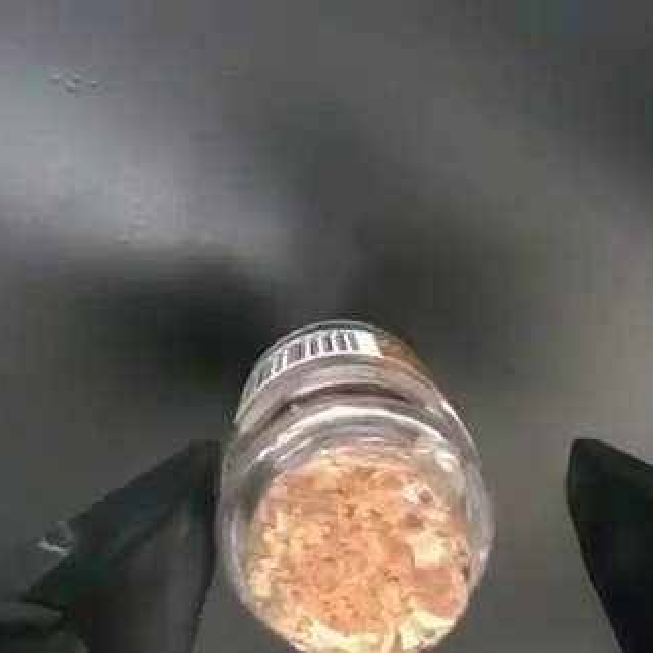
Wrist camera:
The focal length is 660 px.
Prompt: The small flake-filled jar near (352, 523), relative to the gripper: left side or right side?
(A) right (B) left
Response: B

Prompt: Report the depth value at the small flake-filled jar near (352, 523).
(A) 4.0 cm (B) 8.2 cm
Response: B

